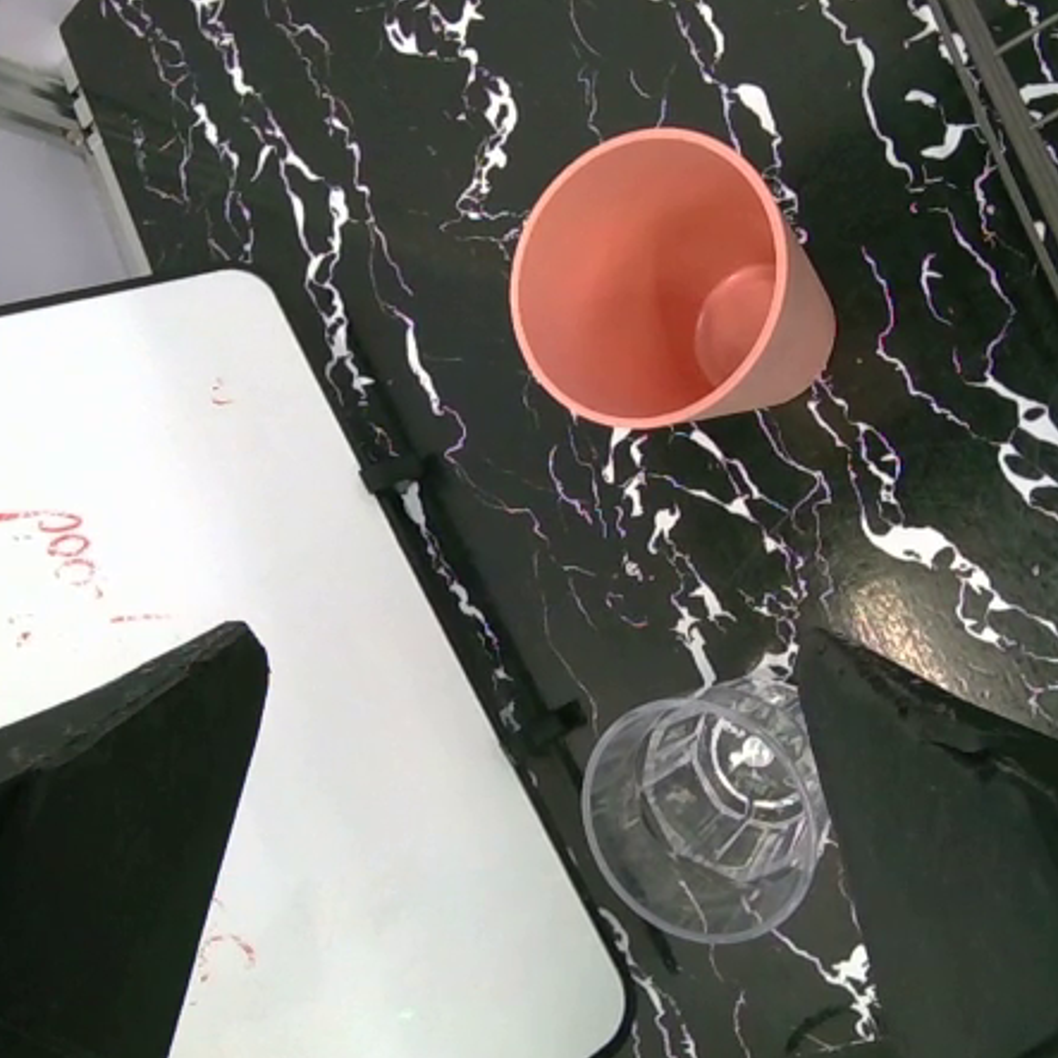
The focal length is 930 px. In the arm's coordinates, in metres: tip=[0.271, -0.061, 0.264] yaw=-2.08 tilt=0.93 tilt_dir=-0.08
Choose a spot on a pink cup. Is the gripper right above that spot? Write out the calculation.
Pink cup: pixel (660, 283)
Going straight down, the gripper lands at: (848, 545)
Error right in the picture ≈ -0.067 m
Error up in the picture ≈ 0.102 m
Picture right, in the arm's axes = (cos(yaw), sin(yaw)) = (cos(-2.08), sin(-2.08)) = (-0.487, -0.873)
Picture up, in the arm's axes = (-sin(yaw), cos(yaw)) = (0.873, -0.487)
Move = error right * picture right + error up * picture up = -0.067 * (-0.487, -0.873) + 0.102 * (0.873, -0.487) = (0.122, 0.009) m
Goal = tip + move = (0.271, -0.061) + (0.122, 0.009) = (0.393, -0.052) m
Distance to move = sqrt(0.122^2 + 0.009^2) = 0.122 m
Lined up (within 0.02 m)? 0.122 >= 0.02, so no
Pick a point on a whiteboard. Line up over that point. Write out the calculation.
Whiteboard: pixel (137, 581)
Going straight down, the gripper lands at: (848, 545)
Error right in the picture ≈ -0.272 m
Error up in the picture ≈ -0.022 m
Picture right, in the arm's axes = (cos(yaw), sin(yaw)) = (cos(-2.08), sin(-2.08)) = (-0.487, -0.873)
Picture up, in the arm's axes = (-sin(yaw), cos(yaw)) = (0.873, -0.487)
Move = error right * picture right + error up * picture up = -0.272 * (-0.487, -0.873) + (-0.022) * (0.873, -0.487) = (0.113, 0.248) m
Goal = tip + move = (0.271, -0.061) + (0.113, 0.248) = (0.384, 0.187) m
Distance to move = sqrt(0.113^2 + 0.248^2) = 0.273 m
Lined up to begin with (within 0.02 m)? 0.273 >= 0.02, so no
